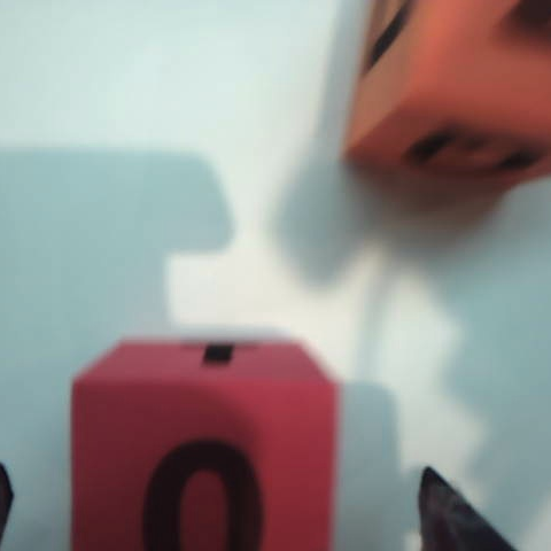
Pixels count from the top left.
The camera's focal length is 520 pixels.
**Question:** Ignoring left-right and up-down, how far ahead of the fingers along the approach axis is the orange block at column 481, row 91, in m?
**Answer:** ~0.037 m

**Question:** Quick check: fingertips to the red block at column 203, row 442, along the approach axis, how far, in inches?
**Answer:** ~0.2 in

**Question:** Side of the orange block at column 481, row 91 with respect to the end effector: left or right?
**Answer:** right

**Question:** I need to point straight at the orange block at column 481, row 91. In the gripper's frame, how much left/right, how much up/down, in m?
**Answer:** right 0.049 m; up 0.062 m

